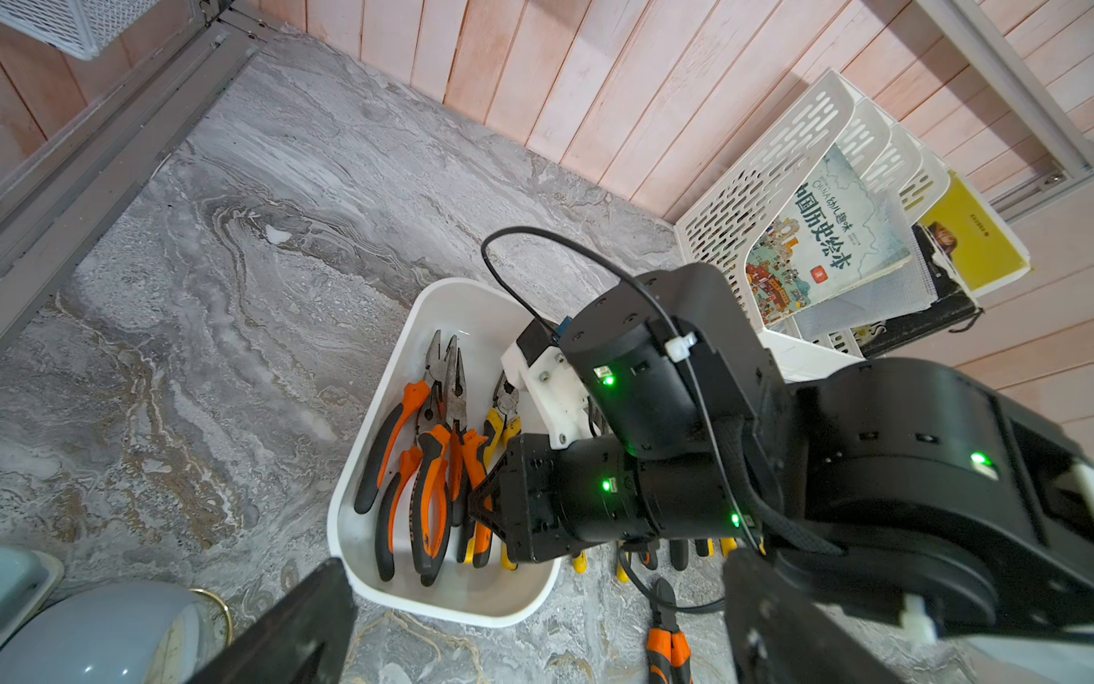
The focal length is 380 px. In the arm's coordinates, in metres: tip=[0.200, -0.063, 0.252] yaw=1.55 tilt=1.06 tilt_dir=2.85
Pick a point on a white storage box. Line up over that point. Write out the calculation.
White storage box: at (476, 307)
Spot straight below the gripper: (397, 584)
Offset right in the picture ≈ 0.032 m
Offset up in the picture ≈ 0.223 m
Picture right, in the arm's axes = (cos(yaw), sin(yaw)) = (cos(1.55), sin(1.55)) = (0.021, 1.000)
Picture up, in the arm's axes = (-sin(yaw), cos(yaw)) = (-1.000, 0.021)
Move = offset right * picture right + offset up * picture up = 0.032 * (0.021, 1.000) + 0.223 * (-1.000, 0.021) = (-0.222, 0.037) m
Goal = tip + move = (0.200, -0.063) + (-0.222, 0.037) = (-0.022, -0.026) m
Distance to move = sqrt((-0.222)^2 + 0.037^2) = 0.225 m
Lined up before the move (within 0.02 m)? 0.225 >= 0.02, so no
